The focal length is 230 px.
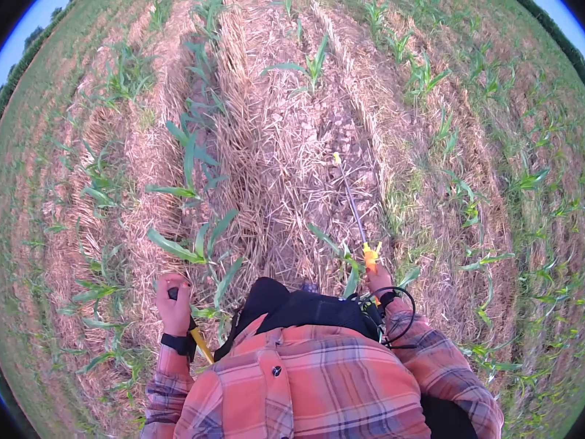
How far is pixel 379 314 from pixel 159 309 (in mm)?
490

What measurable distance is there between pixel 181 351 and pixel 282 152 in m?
1.181

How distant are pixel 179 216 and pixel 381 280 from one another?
1136 mm

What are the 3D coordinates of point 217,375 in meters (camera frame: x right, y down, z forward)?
(-0.090, 0.182, 0.207)

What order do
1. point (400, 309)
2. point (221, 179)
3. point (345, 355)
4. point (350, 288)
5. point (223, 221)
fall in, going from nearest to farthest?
point (345, 355)
point (400, 309)
point (350, 288)
point (223, 221)
point (221, 179)

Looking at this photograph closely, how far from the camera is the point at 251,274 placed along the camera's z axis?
1.188 m

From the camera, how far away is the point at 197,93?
1.384m

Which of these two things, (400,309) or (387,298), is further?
(387,298)

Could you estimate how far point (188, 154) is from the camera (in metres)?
0.908

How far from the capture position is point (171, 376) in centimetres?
27.5

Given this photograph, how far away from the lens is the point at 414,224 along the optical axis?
1.199 m

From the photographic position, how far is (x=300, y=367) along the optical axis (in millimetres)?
206

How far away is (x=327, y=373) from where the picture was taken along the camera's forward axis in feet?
0.641

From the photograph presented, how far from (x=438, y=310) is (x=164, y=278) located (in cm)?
142.1

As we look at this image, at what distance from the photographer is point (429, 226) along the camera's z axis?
1.185 meters

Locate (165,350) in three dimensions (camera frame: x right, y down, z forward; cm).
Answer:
(-22.7, 23.0, 30.2)

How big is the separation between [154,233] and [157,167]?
2.482 feet

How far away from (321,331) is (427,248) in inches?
44.96

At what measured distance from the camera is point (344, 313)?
13.48 inches

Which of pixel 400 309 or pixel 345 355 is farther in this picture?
pixel 400 309

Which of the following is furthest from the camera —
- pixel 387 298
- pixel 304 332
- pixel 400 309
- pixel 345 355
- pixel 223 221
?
pixel 223 221

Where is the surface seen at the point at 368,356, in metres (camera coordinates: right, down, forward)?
(0.088, 0.161, 0.217)
